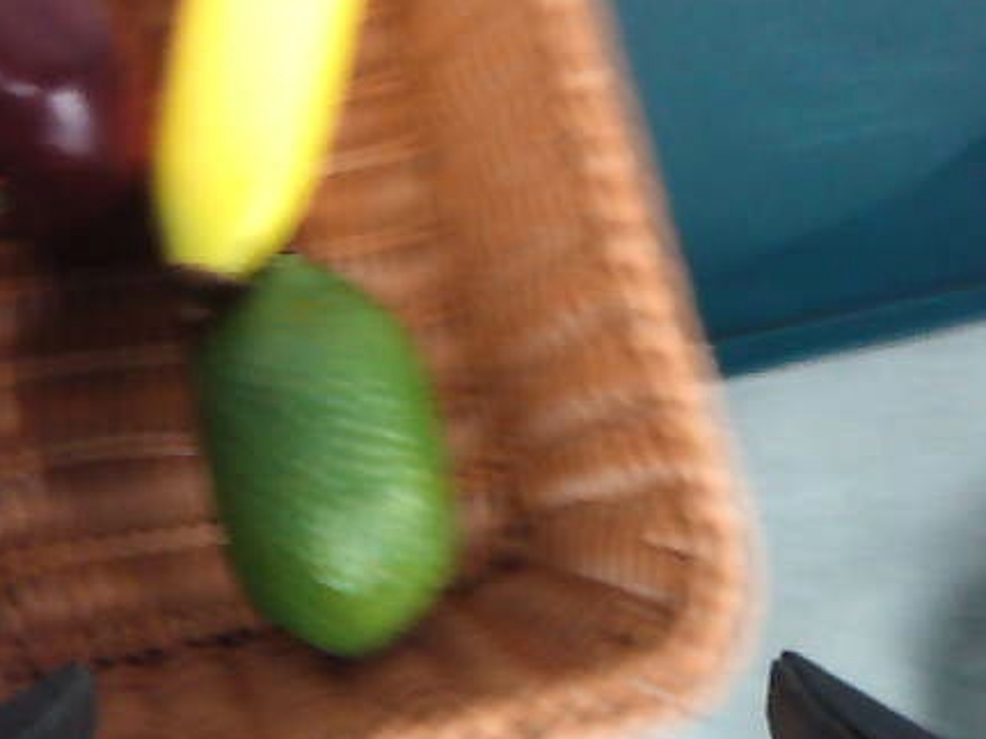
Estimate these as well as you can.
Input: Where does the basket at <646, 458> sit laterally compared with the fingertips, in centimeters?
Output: right: 4.6
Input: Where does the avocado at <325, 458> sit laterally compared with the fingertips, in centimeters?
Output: left: 2.3
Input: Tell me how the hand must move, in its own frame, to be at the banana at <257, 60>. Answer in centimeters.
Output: left: 4.1; up: 6.9; forward: 14.5
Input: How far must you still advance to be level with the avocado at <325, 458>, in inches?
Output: 3.5
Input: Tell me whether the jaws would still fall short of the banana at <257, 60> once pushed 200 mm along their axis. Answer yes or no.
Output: no
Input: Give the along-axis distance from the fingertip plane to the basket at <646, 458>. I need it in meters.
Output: 0.113
